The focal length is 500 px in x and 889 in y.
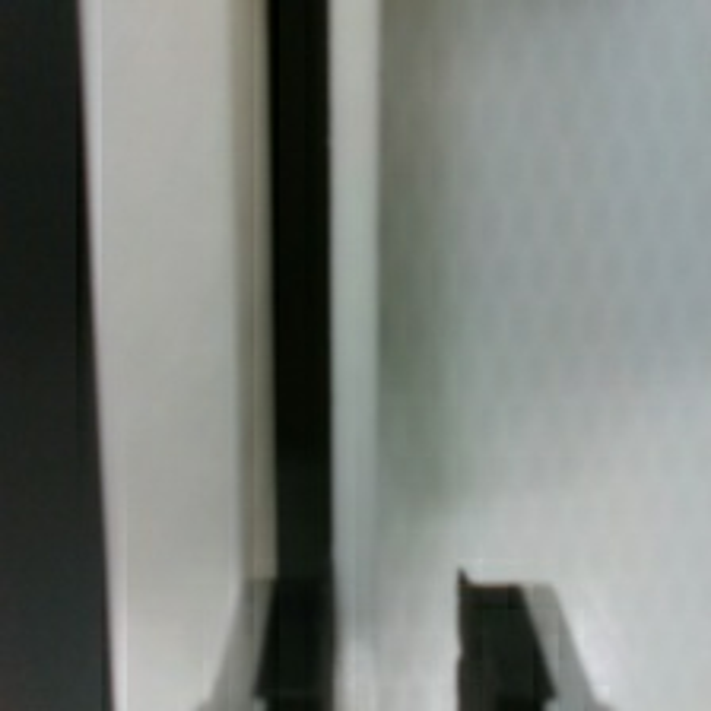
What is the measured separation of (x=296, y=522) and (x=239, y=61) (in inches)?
2.39

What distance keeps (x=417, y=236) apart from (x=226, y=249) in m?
0.04

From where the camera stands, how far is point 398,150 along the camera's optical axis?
96mm

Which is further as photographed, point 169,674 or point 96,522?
point 96,522

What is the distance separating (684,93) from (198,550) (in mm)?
97

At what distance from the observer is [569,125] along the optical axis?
0.308 ft

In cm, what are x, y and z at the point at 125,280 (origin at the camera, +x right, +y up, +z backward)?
(-3.4, 0.6, -7.3)

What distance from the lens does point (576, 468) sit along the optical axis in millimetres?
102

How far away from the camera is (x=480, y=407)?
0.10 m

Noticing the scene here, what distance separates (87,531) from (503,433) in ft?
0.28

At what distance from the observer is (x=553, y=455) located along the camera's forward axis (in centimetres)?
10.1

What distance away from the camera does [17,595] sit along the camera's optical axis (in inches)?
4.21

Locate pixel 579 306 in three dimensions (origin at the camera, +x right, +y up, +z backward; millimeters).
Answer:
(43, 5, -98)

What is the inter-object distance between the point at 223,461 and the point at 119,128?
30mm

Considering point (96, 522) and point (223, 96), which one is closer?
point (223, 96)

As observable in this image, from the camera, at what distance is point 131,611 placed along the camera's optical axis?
0.08m

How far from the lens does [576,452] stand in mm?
101

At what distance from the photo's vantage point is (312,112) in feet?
0.32

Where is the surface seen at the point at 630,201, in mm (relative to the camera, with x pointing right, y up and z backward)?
(51, 16, -95)

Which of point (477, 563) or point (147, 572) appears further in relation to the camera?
point (477, 563)

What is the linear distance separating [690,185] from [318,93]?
7.1cm
